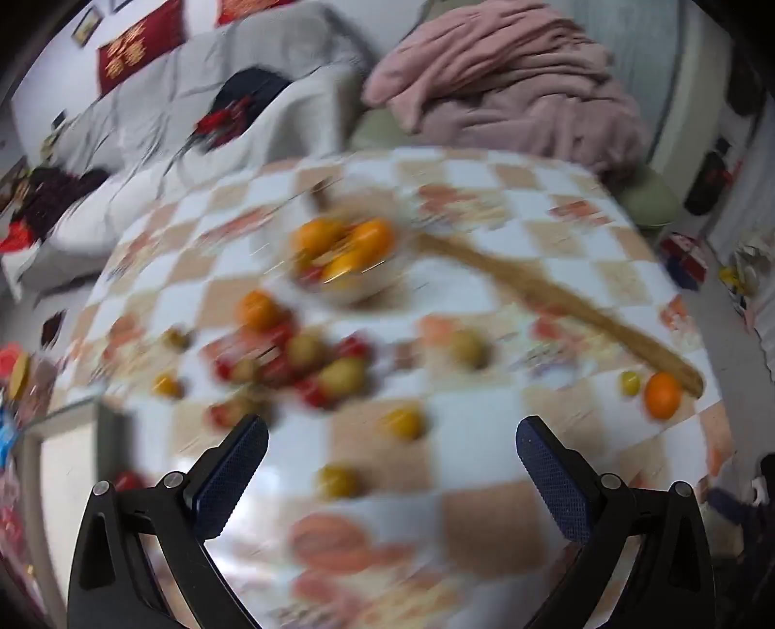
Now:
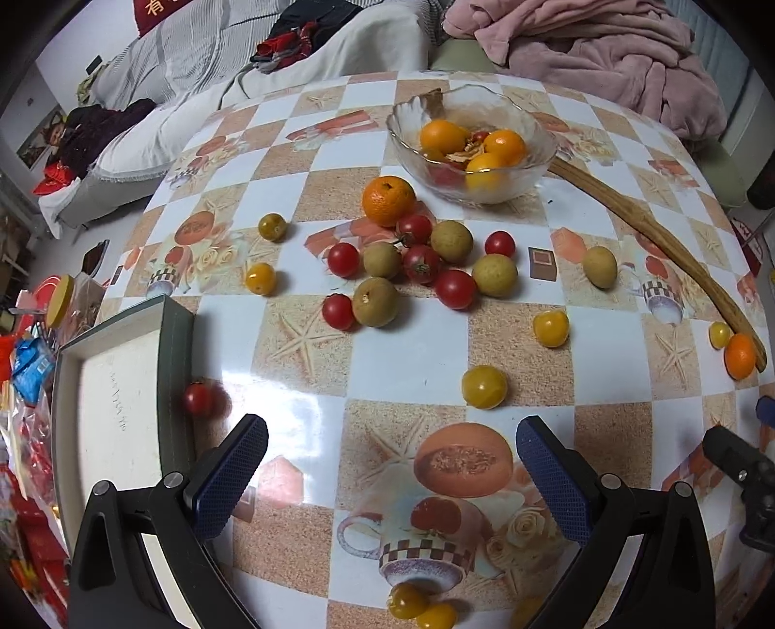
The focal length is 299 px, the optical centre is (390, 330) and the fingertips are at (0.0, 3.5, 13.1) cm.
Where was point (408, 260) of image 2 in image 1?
[264, 374]
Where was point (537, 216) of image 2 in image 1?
[408, 304]
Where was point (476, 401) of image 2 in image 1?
[323, 497]
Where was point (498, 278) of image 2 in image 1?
[345, 383]
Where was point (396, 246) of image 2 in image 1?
[261, 359]
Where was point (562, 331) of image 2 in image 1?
[413, 425]
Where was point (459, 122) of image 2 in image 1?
[339, 215]
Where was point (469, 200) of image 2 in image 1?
[334, 302]
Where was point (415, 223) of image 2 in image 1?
[280, 334]
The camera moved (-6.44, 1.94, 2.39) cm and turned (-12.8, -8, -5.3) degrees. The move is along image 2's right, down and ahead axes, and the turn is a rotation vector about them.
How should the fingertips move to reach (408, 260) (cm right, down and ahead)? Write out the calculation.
Same point in image 1: (264, 374)
Lens distortion: too large to triangulate
Depth ≈ 16.7 cm
Right of the camera = (x - centre x) * depth / focal length = (408 - 390) * 16.7 / 299 = 1.0 cm
Down from the camera = (y - centre y) * depth / focal length = (260 - 330) * 16.7 / 299 = -3.9 cm
Offset = (right, down, depth) - fingertips = (1.0, -3.9, 16.7) - (0.0, 3.5, 13.1) = (1.0, -7.4, 3.6) cm
Would the fingertips close on that exact spot? no
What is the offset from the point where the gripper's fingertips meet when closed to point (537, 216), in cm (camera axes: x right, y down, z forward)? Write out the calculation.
Same point in image 1: (408, 304)
Lens distortion: too large to triangulate
Depth ≈ 19.4 cm
Right of the camera ≈ 11.1 cm
Down from the camera ≈ -8.6 cm
Offset = (right, down, depth) - fingertips = (11.1, -8.6, 19.4) - (0.0, 3.5, 13.1) = (11.1, -12.1, 6.3) cm
Would the fingertips close on that exact spot? no
